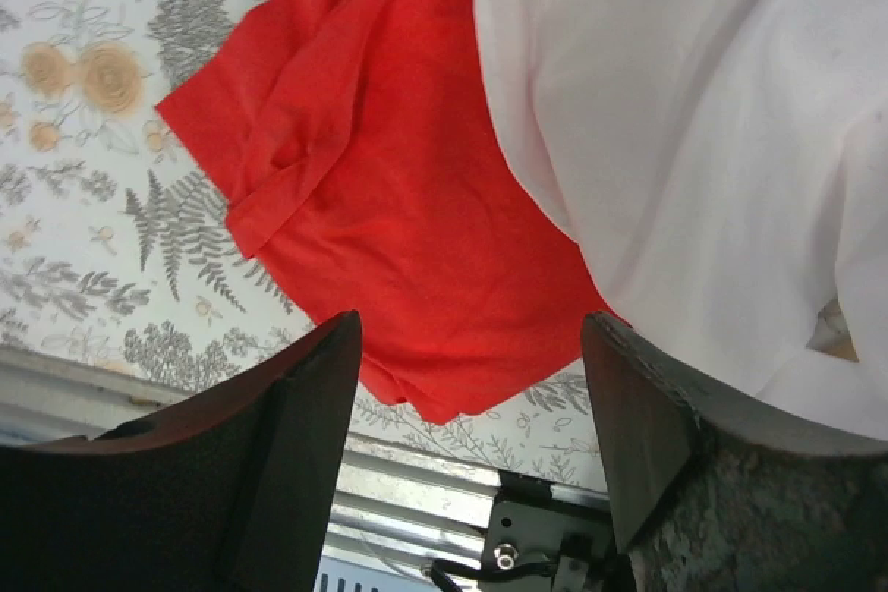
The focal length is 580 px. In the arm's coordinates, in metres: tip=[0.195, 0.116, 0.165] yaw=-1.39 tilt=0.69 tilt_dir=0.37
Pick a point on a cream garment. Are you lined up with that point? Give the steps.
Cream garment: pixel (711, 60)
Spot straight below the gripper: (520, 231)
Gap right in the picture ~ 0.078 m
Gap up in the picture ~ 0.075 m
Picture right, in the arm's axes = (cos(yaw), sin(yaw)) = (cos(-1.39), sin(-1.39)) = (0.180, -0.984)
Picture up, in the arm's axes = (-sin(yaw), cos(yaw)) = (0.984, 0.180)
Move = gap right * picture right + gap up * picture up = 0.078 * (0.180, -0.984) + 0.075 * (0.984, 0.180) = (0.088, -0.063) m
New position = tip + move = (0.195, 0.116) + (0.088, -0.063) = (0.283, 0.053) m
Distance to move = sqrt(0.088**2 + (-0.063)**2) = 0.108 m
Lined up (within 0.02 m)? 0.108 >= 0.02, so no
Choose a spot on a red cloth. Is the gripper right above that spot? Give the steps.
Red cloth: pixel (337, 119)
Spot straight below the gripper: (520, 231)
Gap right in the picture ~ -0.089 m
Gap up in the picture ~ 0.055 m
Picture right, in the arm's axes = (cos(yaw), sin(yaw)) = (cos(-1.39), sin(-1.39)) = (0.180, -0.984)
Picture up, in the arm's axes = (-sin(yaw), cos(yaw)) = (0.984, 0.180)
Move = gap right * picture right + gap up * picture up = -0.089 * (0.180, -0.984) + 0.055 * (0.984, 0.180) = (0.038, 0.097) m
New position = tip + move = (0.195, 0.116) + (0.038, 0.097) = (0.233, 0.213) m
Distance to move = sqrt(0.038**2 + 0.097**2) = 0.104 m
Lined up (within 0.02 m)? 0.104 >= 0.02, so no
